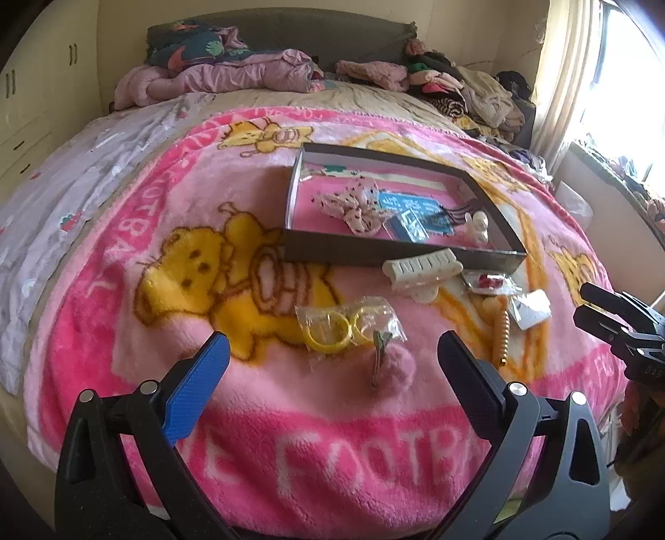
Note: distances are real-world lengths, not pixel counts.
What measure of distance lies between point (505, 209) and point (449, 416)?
41.2cm

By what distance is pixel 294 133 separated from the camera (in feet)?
1.678

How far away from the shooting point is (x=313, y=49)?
140.0 cm

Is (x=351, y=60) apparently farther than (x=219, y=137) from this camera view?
Yes

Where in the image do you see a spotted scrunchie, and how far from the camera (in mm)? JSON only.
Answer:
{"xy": [353, 204], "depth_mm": 286}

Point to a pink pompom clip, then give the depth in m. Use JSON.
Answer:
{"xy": [392, 368], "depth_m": 0.168}

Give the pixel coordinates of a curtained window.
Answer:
(582, 82)

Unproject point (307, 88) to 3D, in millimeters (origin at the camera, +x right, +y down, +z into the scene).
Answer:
(-113, -820, 983)

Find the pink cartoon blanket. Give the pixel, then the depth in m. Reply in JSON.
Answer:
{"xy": [291, 436], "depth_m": 0.142}

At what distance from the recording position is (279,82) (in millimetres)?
973

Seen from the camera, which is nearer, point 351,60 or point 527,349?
point 527,349

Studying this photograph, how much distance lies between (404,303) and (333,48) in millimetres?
2021

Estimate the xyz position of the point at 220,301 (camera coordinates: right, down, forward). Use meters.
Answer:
(-0.096, 0.031, 0.204)

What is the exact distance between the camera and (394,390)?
0.547ft

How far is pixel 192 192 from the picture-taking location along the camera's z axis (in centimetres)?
31.6

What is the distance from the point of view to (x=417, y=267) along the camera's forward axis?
0.740 ft

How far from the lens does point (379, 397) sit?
0.588ft

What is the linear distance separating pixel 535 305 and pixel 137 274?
17.57 inches

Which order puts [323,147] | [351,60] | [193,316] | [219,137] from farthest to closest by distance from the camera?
[351,60], [219,137], [323,147], [193,316]

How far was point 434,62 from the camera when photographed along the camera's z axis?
1286 mm

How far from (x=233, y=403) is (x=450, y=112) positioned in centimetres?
180.0

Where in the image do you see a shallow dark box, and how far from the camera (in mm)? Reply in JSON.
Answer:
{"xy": [374, 251], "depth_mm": 245}
